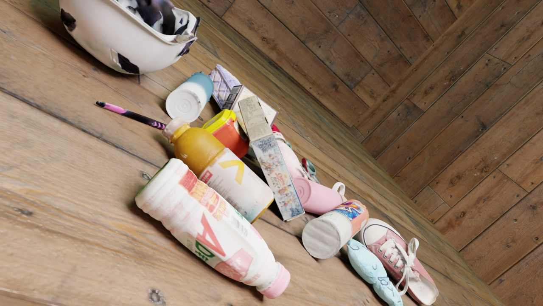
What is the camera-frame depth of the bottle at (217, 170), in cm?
57.7
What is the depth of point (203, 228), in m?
0.412
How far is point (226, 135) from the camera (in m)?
0.661
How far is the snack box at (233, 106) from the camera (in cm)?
85.2
